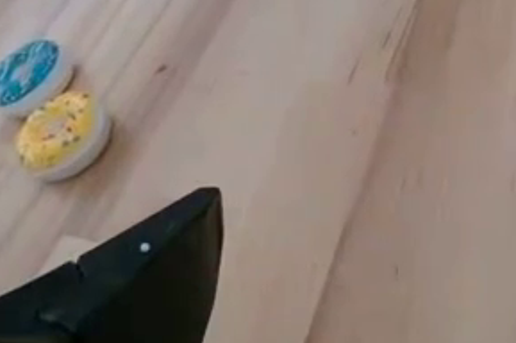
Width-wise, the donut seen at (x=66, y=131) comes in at 1.7 in.
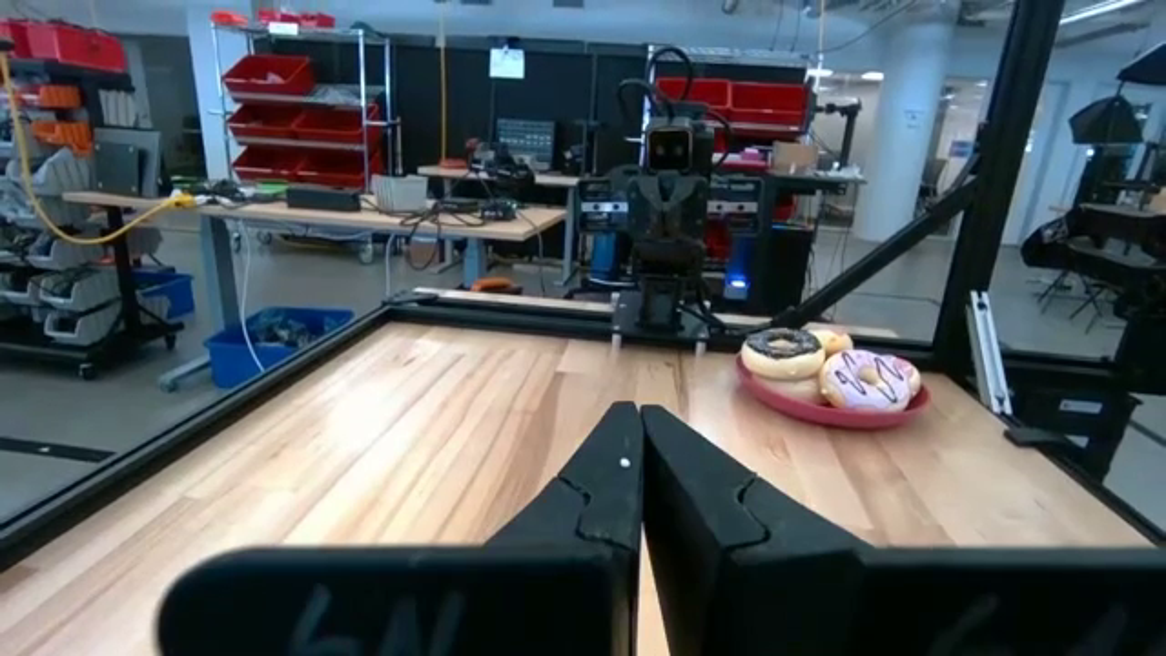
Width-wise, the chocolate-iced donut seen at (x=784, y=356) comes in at 3.1 in.
